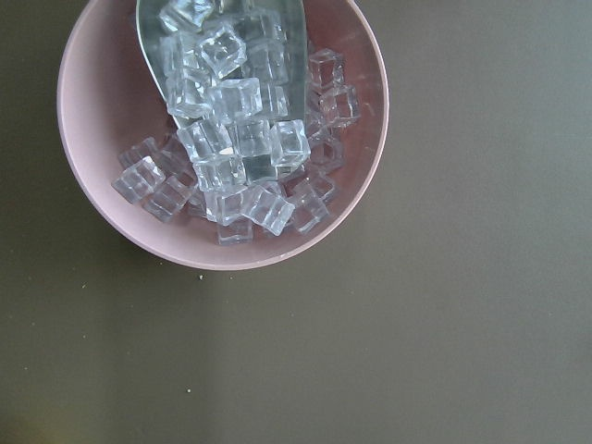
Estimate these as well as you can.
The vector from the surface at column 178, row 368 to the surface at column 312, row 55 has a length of 275 mm.
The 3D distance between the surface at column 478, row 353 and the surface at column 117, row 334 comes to 311 mm.
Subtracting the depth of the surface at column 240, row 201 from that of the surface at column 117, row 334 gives 84 mm.
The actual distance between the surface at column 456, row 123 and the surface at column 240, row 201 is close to 198 mm.
